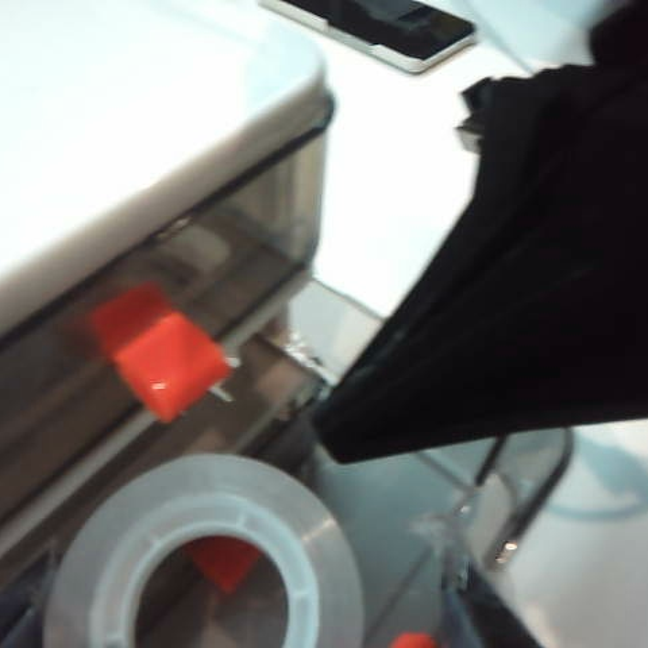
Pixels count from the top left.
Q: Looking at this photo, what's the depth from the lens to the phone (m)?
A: 0.445
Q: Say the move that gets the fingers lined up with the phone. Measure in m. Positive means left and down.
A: -0.073, -0.048
